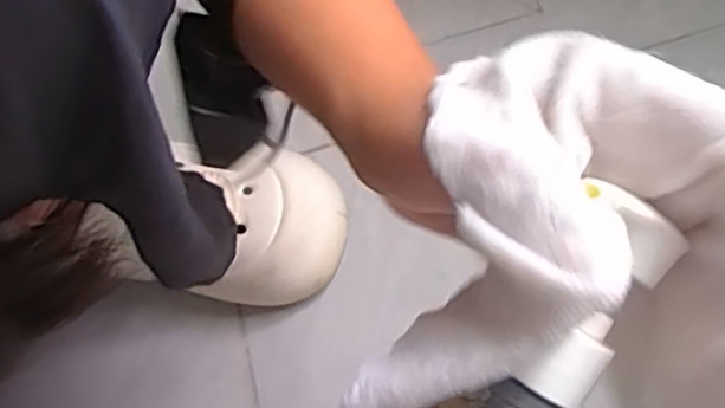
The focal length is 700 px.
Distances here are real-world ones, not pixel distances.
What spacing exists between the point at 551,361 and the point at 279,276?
0.351 meters

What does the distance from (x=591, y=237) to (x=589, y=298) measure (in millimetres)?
15

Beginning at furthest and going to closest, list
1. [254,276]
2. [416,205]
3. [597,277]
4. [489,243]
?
[254,276], [416,205], [489,243], [597,277]

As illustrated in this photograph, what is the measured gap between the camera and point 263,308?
55.3cm

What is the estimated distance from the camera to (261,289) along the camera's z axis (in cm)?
51.5

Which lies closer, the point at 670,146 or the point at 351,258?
the point at 670,146

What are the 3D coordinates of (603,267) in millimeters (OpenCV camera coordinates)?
(52, 14, 143)

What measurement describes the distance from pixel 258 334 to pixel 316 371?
54mm

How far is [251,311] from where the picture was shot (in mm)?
554

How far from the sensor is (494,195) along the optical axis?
167 mm

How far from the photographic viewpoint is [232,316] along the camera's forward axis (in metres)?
0.553

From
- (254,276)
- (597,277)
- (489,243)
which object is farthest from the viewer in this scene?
(254,276)

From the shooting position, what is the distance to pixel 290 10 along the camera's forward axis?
0.262m

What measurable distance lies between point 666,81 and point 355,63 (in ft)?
0.338

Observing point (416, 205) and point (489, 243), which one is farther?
point (416, 205)

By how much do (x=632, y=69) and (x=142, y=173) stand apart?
6.54 inches

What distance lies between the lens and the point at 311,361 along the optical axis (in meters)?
0.528

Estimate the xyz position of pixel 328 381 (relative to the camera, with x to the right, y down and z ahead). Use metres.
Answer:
(-0.023, 0.129, 0.518)

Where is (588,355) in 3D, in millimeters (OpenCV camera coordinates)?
(60, 40, 177)

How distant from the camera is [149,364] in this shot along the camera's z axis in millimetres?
537

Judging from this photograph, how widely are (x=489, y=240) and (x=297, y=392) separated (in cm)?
38.6

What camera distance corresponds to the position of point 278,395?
1.711 feet

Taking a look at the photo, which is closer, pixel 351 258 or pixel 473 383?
pixel 473 383
